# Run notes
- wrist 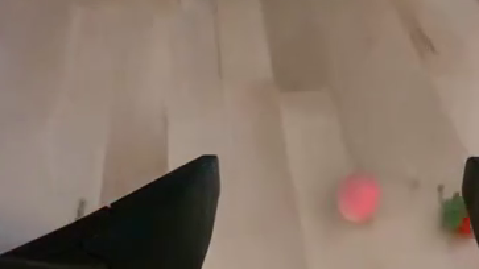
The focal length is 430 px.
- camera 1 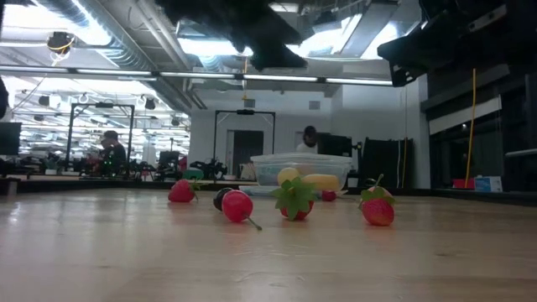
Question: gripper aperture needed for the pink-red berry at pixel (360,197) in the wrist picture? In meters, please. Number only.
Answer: 0.029

